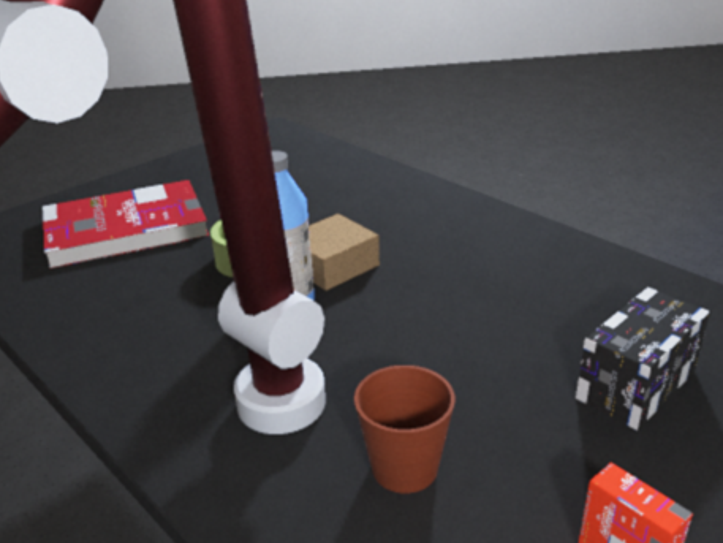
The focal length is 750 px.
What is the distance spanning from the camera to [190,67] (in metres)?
0.553

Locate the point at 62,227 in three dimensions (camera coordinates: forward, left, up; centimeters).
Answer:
(106.1, 42.4, 6.3)

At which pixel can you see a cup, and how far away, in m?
(404, 409), 0.691 m

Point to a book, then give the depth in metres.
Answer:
[122,224], 1.063 metres

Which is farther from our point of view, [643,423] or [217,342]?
[217,342]

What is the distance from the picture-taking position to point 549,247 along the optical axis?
3.322 feet

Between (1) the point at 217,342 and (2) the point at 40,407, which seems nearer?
(1) the point at 217,342

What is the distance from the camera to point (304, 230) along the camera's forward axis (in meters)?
0.865

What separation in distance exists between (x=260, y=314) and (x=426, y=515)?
0.227 m

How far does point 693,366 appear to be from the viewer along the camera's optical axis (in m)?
0.775

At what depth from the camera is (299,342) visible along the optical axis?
69.0 centimetres

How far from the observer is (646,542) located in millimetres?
539

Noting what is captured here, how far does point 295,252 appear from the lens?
865mm

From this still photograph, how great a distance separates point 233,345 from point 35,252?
15.28 inches

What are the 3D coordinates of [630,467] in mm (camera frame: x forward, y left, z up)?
(675, -243, -178)

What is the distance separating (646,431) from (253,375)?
38.0cm

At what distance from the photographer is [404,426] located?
69.8cm

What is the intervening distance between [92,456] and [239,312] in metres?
1.024

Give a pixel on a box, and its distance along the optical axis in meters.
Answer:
(340,250), 0.934 meters
